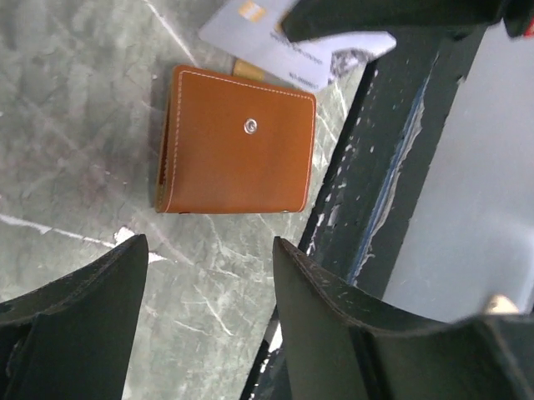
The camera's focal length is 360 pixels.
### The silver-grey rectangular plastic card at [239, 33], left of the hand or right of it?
right

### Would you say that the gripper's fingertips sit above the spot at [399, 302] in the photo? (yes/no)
yes

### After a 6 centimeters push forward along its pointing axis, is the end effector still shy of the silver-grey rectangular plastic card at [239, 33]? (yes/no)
yes

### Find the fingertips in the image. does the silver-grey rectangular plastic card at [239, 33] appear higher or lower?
higher

